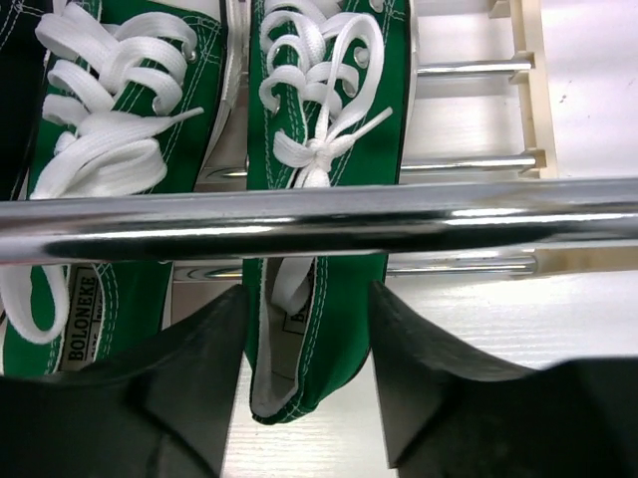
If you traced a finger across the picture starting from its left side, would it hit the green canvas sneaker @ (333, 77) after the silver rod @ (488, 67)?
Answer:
no
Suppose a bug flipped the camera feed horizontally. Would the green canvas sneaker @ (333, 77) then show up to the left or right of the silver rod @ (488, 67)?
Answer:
right
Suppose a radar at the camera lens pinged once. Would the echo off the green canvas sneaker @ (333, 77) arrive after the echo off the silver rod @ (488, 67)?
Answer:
no
